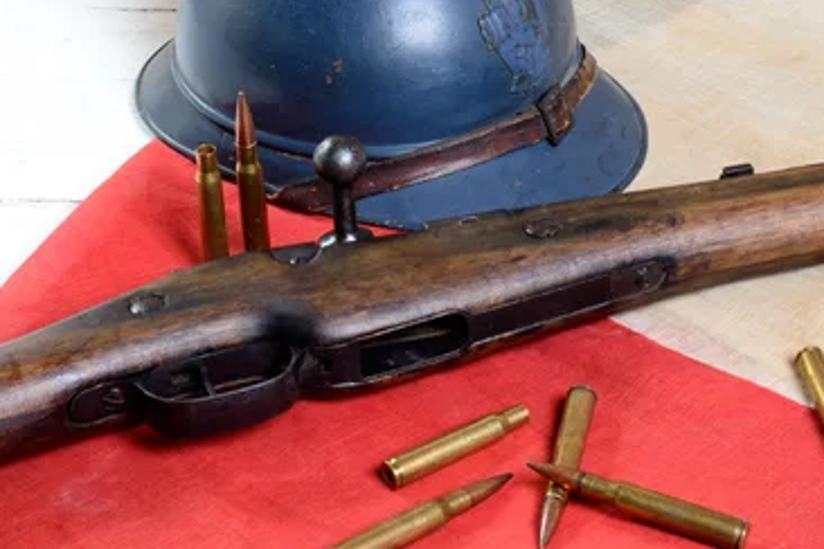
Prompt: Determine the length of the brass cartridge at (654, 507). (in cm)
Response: 8.9 centimeters.

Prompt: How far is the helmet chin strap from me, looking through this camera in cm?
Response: 119.6 centimeters.

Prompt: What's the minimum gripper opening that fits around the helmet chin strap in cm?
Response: 1.5 centimeters.

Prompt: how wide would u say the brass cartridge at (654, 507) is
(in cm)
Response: 1.3 centimeters.

